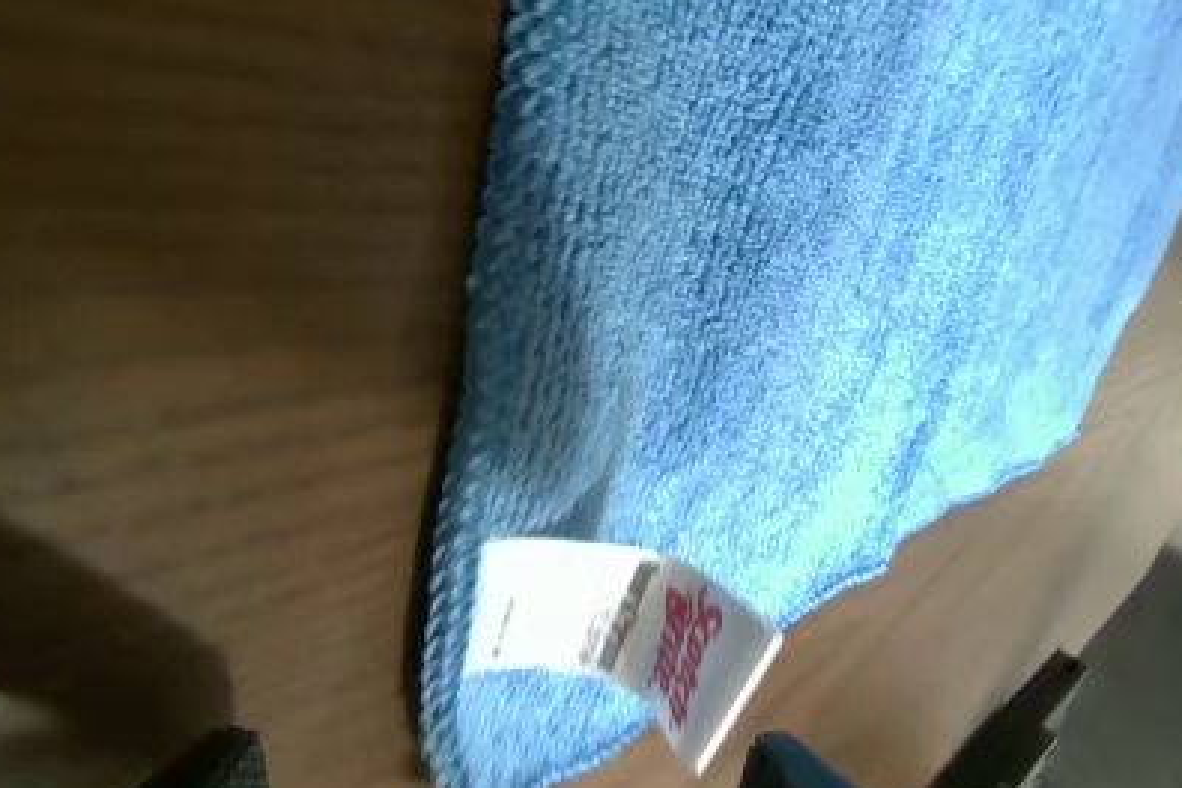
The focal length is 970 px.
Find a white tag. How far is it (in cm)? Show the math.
Position in the image: (589, 610)
Edges: (479, 578), (752, 694)
Apparent size = √((752 - 479)² + (694 - 578)²) = 297 px
Actual size ≈ 3.3 cm
Distance = focal length · actual size / apparent size = 970 · 3.3 / 297 = 10.8 cm
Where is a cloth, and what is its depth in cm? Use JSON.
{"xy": [861, 108], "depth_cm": 13.2}
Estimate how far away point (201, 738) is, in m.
0.09
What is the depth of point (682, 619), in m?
0.11
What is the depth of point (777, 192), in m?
0.12
